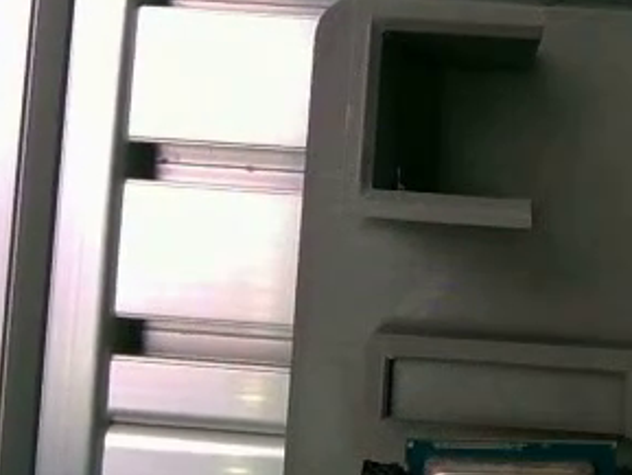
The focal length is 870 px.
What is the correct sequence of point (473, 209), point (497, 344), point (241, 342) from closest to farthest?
point (473, 209) < point (497, 344) < point (241, 342)

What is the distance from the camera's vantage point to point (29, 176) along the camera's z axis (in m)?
0.209

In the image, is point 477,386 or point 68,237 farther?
point 68,237

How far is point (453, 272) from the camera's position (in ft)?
0.609

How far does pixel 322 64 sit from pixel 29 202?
0.075m

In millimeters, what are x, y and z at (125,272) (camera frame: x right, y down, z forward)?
(-42, 7, 207)

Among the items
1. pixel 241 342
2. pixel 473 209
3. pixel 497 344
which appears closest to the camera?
pixel 473 209

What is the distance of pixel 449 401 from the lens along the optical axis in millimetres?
178

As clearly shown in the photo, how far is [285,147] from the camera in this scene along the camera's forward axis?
0.199 m

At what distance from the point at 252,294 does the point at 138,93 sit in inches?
2.08

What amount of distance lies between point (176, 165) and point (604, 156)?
98 millimetres

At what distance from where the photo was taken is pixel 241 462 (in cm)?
20.4

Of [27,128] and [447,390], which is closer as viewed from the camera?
[447,390]

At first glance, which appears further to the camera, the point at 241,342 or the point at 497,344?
the point at 241,342

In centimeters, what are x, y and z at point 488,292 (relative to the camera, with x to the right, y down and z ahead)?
(3.7, 1.2, 18.4)

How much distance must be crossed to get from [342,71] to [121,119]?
53 millimetres

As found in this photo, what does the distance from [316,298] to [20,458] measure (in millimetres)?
79

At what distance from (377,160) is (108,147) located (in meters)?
0.079

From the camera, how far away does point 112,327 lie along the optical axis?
0.209 meters

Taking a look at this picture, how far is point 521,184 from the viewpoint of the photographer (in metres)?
0.182

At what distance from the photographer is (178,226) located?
0.670 ft

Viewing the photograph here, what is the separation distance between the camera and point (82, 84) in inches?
8.13

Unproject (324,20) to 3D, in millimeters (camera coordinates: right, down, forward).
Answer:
(2, -49, 193)
